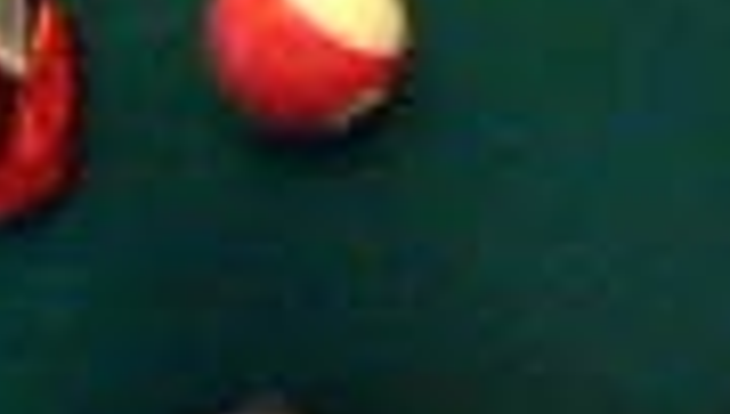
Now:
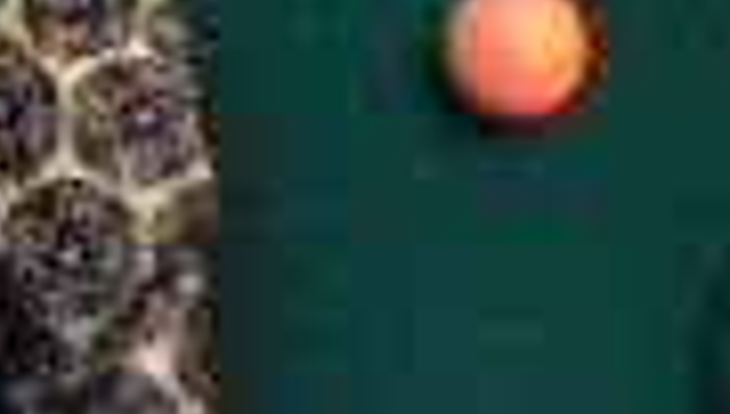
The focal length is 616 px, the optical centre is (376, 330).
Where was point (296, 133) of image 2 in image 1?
out of view
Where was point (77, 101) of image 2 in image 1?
out of view
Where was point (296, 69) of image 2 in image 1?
out of view
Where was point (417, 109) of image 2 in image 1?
out of view
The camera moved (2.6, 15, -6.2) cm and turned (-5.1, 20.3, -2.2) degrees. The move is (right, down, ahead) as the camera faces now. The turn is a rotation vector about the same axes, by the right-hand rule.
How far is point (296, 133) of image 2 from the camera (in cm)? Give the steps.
Same point in image 1: out of view, so can't triangulate
Depth ≈ 24.6 cm
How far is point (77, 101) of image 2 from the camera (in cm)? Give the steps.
Same point in image 1: out of view, so can't triangulate
Depth ≈ 15.5 cm
